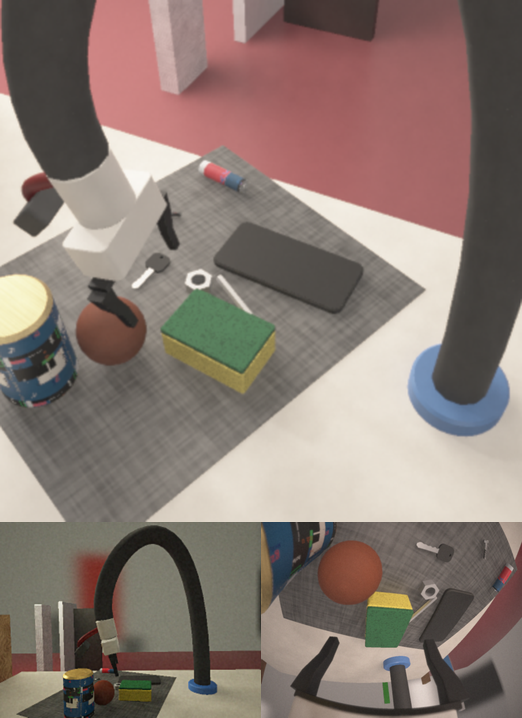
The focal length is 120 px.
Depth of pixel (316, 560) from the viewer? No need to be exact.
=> The estimated depth of pixel (316, 560) from the camera is 116 millimeters.
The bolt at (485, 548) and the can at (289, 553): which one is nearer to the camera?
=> When the bolt at (485, 548) and the can at (289, 553) are compared by distance to the camera, the closer is the can.
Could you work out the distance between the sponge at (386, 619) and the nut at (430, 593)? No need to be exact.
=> The distance from the sponge at (386, 619) to the nut at (430, 593) is 81 millimeters.
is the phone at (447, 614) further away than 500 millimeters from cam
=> no
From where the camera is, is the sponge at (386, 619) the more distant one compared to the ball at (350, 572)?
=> yes
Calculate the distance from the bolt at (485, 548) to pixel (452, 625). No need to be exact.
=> The real-world distance between the bolt at (485, 548) and pixel (452, 625) is approximately 178 millimeters.
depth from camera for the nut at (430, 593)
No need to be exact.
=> The camera is separated from the nut at (430, 593) by 172 millimeters.
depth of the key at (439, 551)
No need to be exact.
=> From the viewpoint of this photo, the key at (439, 551) is 124 millimeters away.
